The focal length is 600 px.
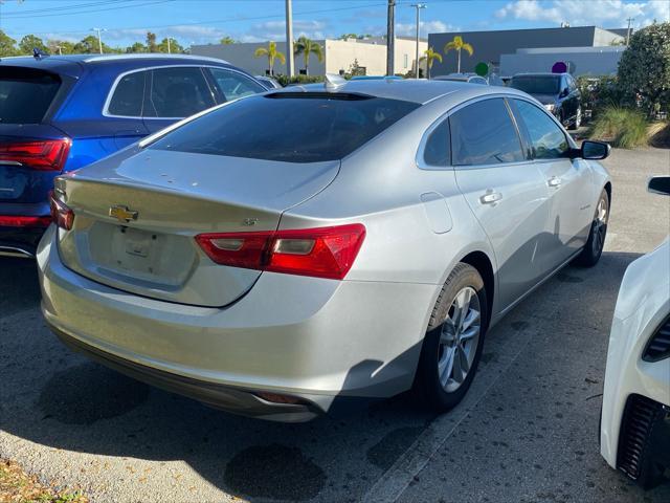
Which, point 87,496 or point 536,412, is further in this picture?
point 536,412

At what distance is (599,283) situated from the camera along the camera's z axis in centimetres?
511

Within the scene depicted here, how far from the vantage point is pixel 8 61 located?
4949mm

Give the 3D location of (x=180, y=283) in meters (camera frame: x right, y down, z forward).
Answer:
(-0.61, 0.13, 2.40)

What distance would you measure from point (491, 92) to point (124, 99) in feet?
9.75

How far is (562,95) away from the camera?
17.0m

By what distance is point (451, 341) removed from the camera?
305cm

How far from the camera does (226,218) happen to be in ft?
7.53

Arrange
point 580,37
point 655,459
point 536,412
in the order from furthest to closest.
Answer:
point 580,37 > point 536,412 > point 655,459

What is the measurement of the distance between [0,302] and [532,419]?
155 inches

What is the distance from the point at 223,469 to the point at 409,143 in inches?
68.1

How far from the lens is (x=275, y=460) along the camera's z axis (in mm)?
2770

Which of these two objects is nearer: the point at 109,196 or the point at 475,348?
the point at 109,196

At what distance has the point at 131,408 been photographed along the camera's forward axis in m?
3.19

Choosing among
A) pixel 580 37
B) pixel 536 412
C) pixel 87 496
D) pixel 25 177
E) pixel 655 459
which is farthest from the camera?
pixel 580 37

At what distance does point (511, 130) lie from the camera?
3.88 m

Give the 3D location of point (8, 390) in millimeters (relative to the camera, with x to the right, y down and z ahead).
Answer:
(-1804, 767, 3340)

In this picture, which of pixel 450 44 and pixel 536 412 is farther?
pixel 450 44

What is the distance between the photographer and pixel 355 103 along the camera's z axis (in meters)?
3.31

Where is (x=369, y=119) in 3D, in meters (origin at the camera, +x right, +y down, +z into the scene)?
(0.17, -0.67, 3.08)

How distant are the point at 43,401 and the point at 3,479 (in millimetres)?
708

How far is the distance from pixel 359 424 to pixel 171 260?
1313 millimetres

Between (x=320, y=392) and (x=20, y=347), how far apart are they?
249 centimetres
